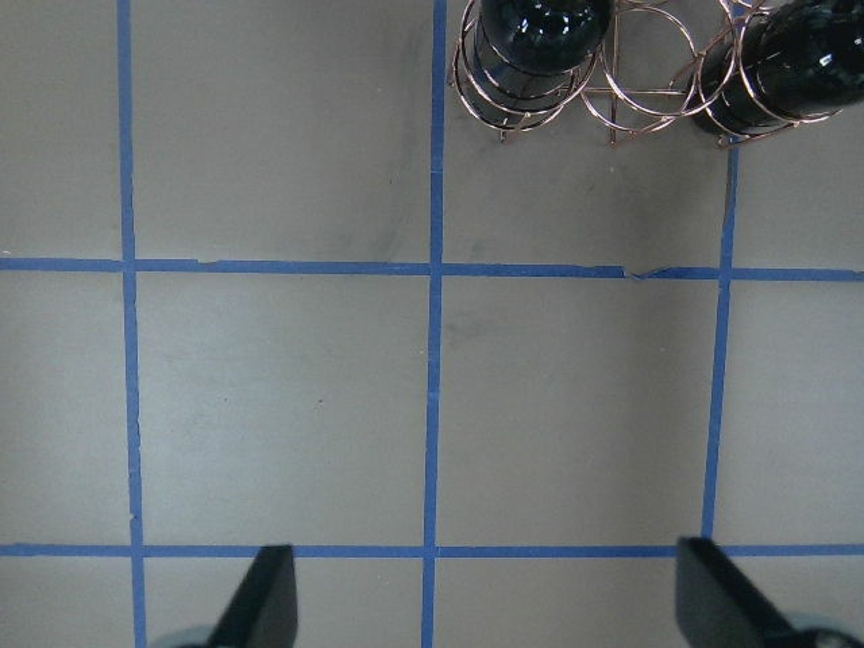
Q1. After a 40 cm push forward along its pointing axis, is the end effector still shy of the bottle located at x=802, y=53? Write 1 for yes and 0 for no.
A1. 0

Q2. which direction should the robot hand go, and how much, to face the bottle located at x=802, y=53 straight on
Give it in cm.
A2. right by 20.1, then up by 19.7

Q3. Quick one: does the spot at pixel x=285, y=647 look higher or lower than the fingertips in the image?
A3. lower

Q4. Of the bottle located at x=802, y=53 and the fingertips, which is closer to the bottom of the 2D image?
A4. the fingertips

